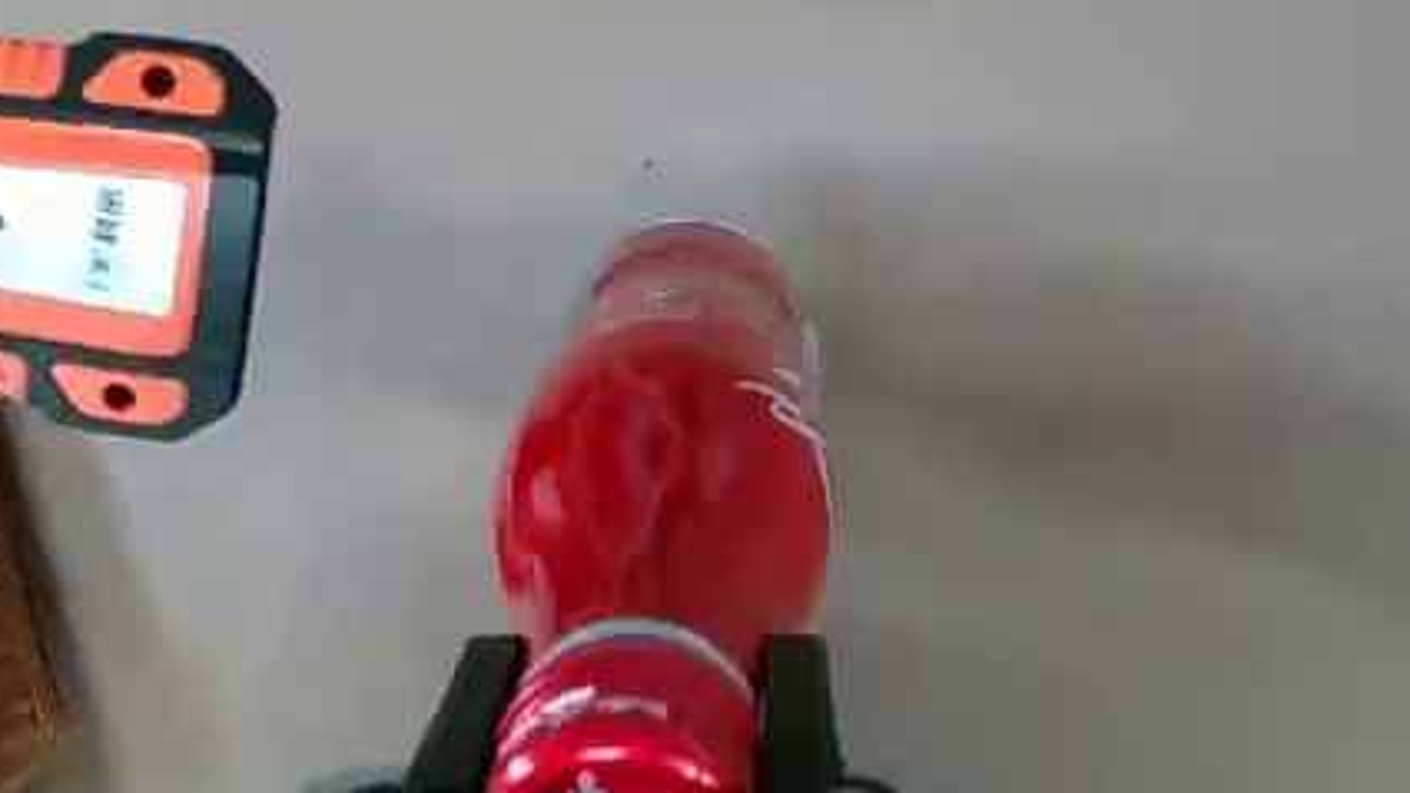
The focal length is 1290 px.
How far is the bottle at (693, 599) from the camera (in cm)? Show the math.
Actual size ≈ 4.0 cm
Edges: (510, 595), (815, 602)
Size in the image = √((815 - 510)² + (602 - 595)²) = 305 px
Distance from the camera = focal length × actual size / size in the image = 1290 × 4.0 / 305 = 16.9 cm
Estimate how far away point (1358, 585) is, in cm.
35.8
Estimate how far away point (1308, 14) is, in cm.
37.5
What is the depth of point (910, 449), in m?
0.433
